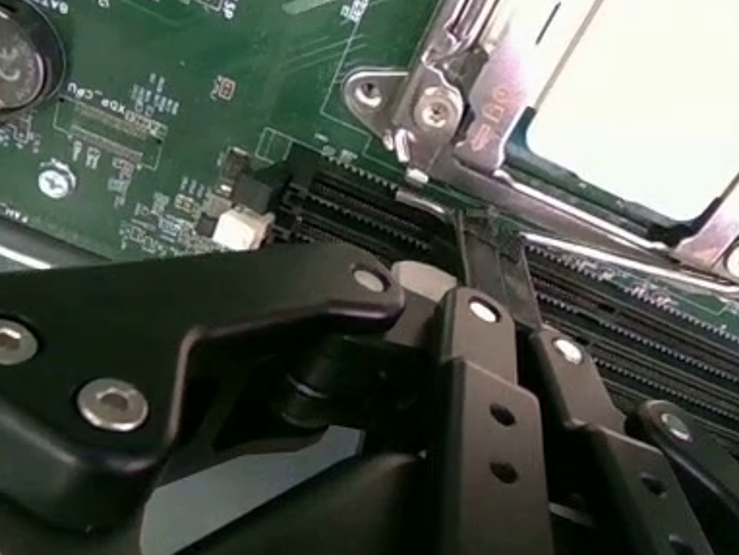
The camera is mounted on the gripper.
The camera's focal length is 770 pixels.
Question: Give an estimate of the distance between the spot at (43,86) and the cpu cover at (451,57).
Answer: 7.7 cm

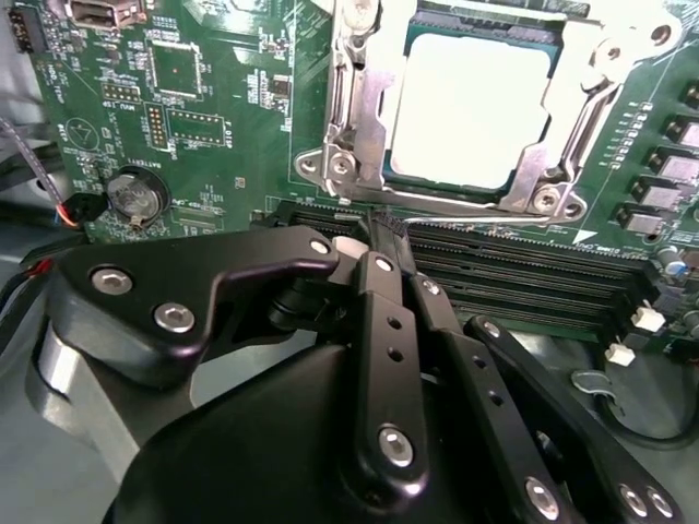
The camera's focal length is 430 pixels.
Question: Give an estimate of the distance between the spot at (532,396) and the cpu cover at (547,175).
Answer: 7.6 cm

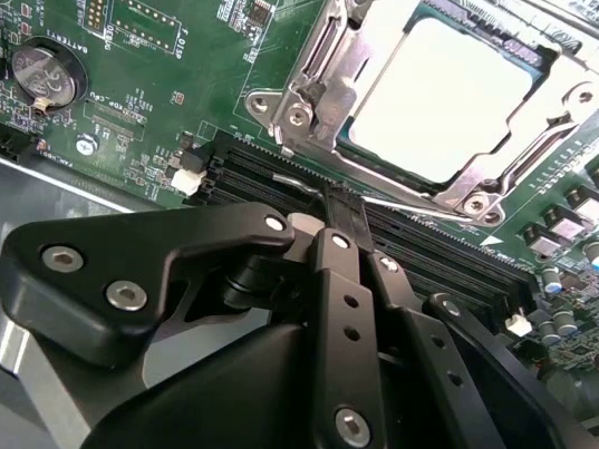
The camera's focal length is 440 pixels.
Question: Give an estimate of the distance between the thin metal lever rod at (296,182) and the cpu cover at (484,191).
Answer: 6.5 cm

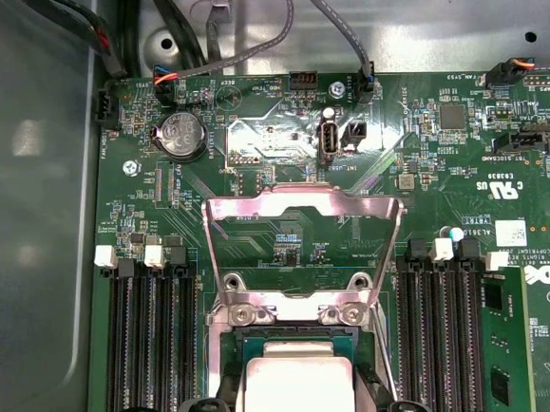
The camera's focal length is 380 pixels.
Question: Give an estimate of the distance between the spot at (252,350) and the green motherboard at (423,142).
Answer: 11.7 cm

